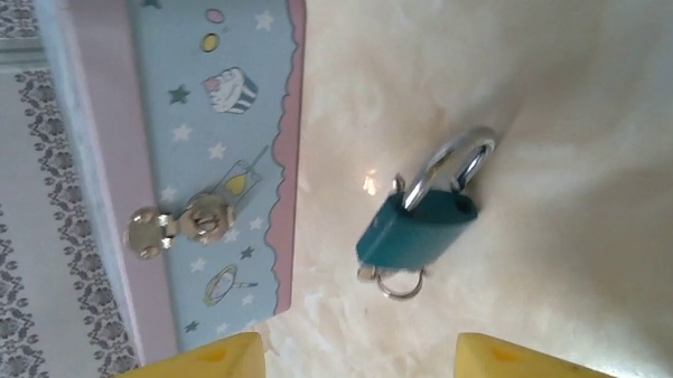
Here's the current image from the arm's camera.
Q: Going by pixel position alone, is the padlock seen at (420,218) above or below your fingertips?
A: above
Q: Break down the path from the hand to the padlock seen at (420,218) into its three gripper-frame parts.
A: 15 millimetres right, 19 millimetres up and 26 millimetres forward
